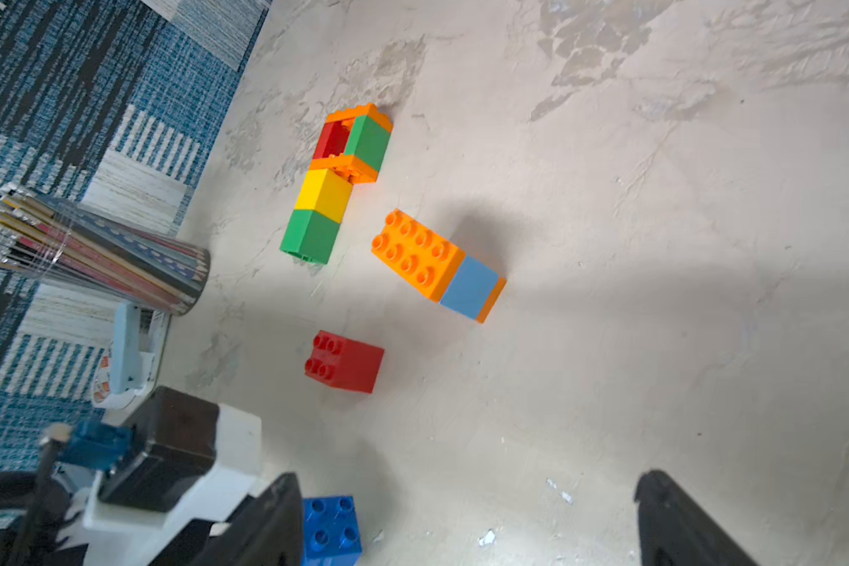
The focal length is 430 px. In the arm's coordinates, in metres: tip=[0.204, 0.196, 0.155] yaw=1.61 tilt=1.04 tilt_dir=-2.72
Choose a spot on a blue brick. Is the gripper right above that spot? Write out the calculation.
Blue brick: at (332, 525)
Where the gripper would land: (636, 498)
Offset right in the picture ≈ -0.156 m
Offset up in the picture ≈ -0.014 m
Picture right, in the arm's axes = (cos(yaw), sin(yaw)) = (cos(1.61), sin(1.61)) = (-0.039, 0.999)
Picture up, in the arm's axes = (-sin(yaw), cos(yaw)) = (-0.999, -0.039)
Move = offset right × picture right + offset up × picture up = -0.156 × (-0.039, 0.999) + (-0.014) × (-0.999, -0.039) = (0.020, -0.155) m
Goal = tip + move = (0.204, 0.196) + (0.020, -0.155) = (0.224, 0.041) m
Length of the move = √(0.020² + (-0.155)²) = 0.156 m
Lined up (within 0.02 m)? 0.156 ≥ 0.02, so no
